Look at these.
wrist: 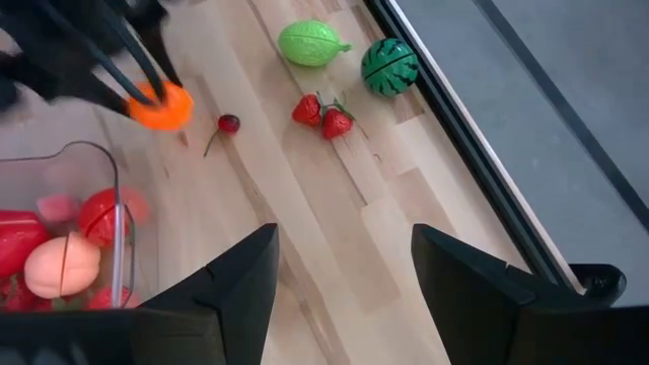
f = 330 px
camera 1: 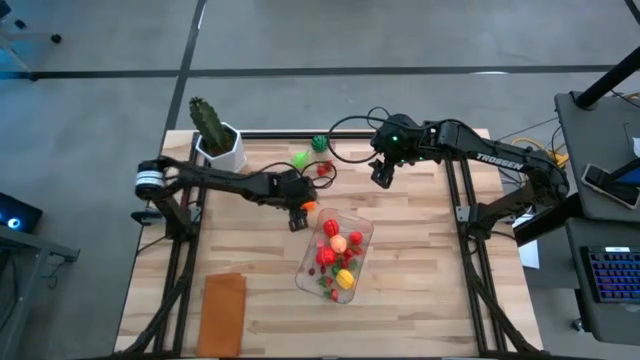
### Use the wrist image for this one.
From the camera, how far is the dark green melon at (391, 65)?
34.4 cm

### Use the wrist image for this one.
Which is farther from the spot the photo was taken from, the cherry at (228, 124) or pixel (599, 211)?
pixel (599, 211)

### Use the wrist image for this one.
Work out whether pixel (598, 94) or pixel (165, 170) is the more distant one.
pixel (598, 94)

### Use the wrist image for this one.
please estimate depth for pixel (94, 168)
33.9 cm

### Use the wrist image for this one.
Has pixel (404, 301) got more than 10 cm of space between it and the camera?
yes

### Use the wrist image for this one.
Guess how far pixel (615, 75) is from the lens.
162.1 cm

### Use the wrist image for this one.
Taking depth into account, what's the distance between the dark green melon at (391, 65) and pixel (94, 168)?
32.5 cm

